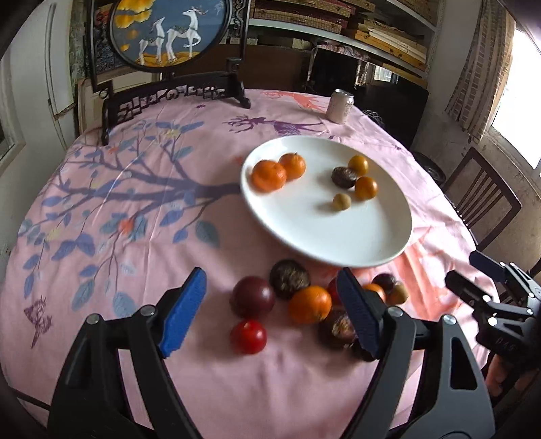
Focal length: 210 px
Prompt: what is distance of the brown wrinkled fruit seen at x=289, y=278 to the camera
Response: about 19.1cm

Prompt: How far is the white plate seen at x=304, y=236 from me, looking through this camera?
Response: about 24.3cm

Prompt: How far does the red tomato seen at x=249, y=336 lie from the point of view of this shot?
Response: about 14.5cm

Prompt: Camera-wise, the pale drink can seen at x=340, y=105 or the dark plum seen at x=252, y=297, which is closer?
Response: the dark plum

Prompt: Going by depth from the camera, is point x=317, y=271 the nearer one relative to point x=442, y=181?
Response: yes

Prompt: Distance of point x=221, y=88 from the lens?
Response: about 49.0cm

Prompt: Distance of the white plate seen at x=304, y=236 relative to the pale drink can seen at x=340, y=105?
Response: about 42.3cm

